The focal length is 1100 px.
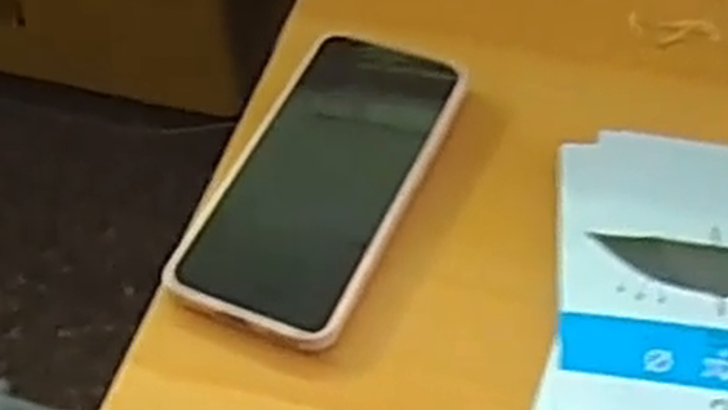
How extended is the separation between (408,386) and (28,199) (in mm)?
889

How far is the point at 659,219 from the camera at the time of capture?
452 mm

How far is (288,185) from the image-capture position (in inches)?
18.44

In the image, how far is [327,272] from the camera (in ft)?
1.444

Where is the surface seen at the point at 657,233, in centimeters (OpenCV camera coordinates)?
(11.8, 1.1, 44.8)

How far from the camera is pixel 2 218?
3.839 ft

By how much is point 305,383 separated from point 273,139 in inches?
4.67

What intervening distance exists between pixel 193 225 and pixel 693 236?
20.6cm

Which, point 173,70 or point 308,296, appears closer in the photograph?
point 308,296

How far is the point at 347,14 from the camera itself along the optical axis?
0.547 metres

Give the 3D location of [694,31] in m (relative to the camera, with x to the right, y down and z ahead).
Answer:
(0.158, -0.083, 0.534)

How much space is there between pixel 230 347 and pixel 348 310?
4.9 cm

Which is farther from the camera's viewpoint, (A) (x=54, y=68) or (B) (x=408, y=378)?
(A) (x=54, y=68)

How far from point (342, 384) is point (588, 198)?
129 mm

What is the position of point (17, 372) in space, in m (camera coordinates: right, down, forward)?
(-0.349, 0.168, 1.095)

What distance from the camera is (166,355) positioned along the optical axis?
0.430m

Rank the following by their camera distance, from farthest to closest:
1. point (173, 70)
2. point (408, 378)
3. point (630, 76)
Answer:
1. point (173, 70)
2. point (630, 76)
3. point (408, 378)

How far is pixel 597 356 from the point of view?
1.352 feet

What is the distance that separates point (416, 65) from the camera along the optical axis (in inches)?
20.09

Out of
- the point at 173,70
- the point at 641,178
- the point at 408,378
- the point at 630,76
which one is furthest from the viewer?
the point at 173,70

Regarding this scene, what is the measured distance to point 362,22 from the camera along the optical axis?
541 mm

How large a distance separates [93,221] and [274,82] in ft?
2.540
